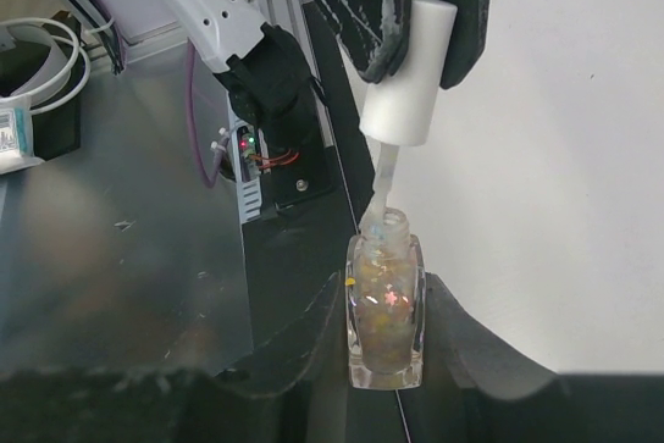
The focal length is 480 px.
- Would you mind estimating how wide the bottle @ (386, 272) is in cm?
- 2.0 cm
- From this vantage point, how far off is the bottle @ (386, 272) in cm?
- 11.8 cm
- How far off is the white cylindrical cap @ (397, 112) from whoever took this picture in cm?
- 10.2 cm
